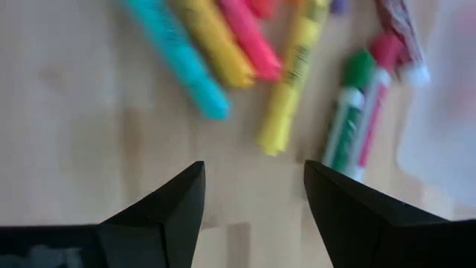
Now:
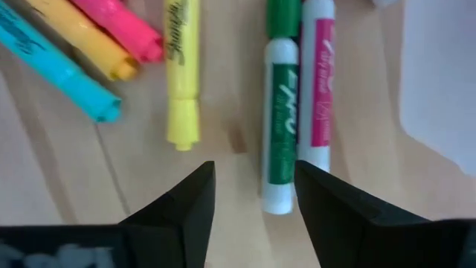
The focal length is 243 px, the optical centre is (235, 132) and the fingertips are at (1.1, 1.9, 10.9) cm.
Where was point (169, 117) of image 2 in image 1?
[268, 127]
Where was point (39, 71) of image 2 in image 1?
[174, 63]
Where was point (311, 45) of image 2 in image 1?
[372, 100]
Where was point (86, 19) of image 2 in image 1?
[229, 31]
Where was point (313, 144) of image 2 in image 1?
[359, 164]
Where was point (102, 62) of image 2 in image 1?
[231, 71]
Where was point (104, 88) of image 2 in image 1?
[222, 92]
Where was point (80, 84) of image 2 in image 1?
[207, 84]
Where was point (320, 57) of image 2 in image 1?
[377, 110]
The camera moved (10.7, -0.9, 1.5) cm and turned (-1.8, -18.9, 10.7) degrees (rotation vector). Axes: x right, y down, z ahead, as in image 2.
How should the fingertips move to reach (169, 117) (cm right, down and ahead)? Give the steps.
Match in image 1: (268, 127)
Lens distortion: small
Corrected for the turn = (268, 127) rotated by (1.8, 18.9, -10.7) degrees = (354, 104)
Shift in x = 354 - 169 = 185 px
Pixels from centre = 354 - 235 = 119 px
Depth = (focal length * move right - pixels from centre * move ahead) / shift = (243 * 10.7 - 119 * 1.5) / 185 = (2600.1 - 178.5) / 185 = 2421.6 / 185 = 13.1 cm
Right of the camera = (x - centre x) * depth / focal length = (169 - 235) * 13.1 / 243 = -3.6 cm
Down from the camera = (y - centre y) * depth / focal length = (117 - 132) * 13.1 / 243 = -0.8 cm
Offset = (right, down, depth) - fingertips = (-3.6, -0.8, 13.1) - (1.1, 1.9, 10.9) = (-4.7, -2.7, 2.2) cm
Between the fingers? no
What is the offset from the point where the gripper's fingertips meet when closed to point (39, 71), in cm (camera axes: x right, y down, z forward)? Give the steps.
Match in image 1: (174, 63)
Lens distortion: small
Corrected for the turn = (174, 63) rotated by (1.8, 18.9, -10.7) degrees = (243, 62)
Shift in x = 243 - 39 = 204 px
Pixels from centre = 243 - 235 = 8 px
Depth = (focal length * move right - pixels from centre * move ahead) / shift = (243 * 10.7 - 8 * 1.5) / 204 = (2600.1 - 12) / 204 = 2588.1 / 204 = 12.7 cm
Right of the camera: about -10.4 cm
Down from the camera: about -3.2 cm
Offset = (right, down, depth) - fingertips = (-10.4, -3.2, 12.7) - (1.1, 1.9, 10.9) = (-11.5, -5.1, 1.8) cm
Between the fingers? no
